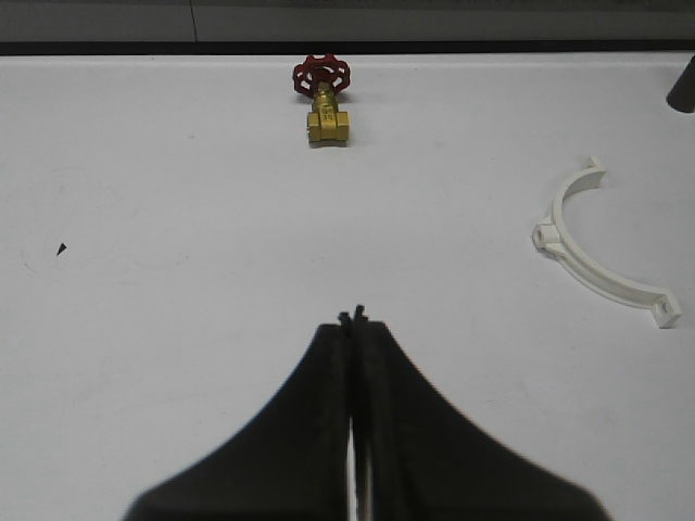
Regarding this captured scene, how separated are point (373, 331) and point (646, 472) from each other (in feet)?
0.928

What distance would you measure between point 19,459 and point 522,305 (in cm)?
32.1

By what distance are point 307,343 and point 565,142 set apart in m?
0.302

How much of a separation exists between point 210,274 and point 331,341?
27.7 cm

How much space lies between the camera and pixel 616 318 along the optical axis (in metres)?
0.372

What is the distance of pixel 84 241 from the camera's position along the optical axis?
38.2cm

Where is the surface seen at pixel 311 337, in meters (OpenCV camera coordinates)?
(-0.024, 0.066, 0.349)

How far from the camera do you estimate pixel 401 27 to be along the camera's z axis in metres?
0.540

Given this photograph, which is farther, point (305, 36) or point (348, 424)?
point (305, 36)

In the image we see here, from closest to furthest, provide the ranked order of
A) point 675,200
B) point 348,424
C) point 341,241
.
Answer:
point 348,424 < point 341,241 < point 675,200

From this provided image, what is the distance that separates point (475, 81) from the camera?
1.733 ft

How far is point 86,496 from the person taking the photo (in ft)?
0.930

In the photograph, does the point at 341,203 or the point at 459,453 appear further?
the point at 341,203

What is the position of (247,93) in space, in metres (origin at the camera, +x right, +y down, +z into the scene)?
(-0.094, -0.132, 0.494)

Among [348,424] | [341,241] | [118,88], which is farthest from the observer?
[118,88]

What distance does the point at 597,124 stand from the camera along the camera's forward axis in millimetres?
501

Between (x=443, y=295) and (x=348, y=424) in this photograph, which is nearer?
(x=348, y=424)

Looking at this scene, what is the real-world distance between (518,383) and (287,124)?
28.5cm

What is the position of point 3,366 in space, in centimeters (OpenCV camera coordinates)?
(-20.7, 7.8, 32.3)

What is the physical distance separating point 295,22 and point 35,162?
0.874 feet

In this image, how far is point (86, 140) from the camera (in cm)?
44.3

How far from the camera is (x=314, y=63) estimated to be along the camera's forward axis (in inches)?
18.04

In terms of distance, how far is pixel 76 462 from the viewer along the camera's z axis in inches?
11.54
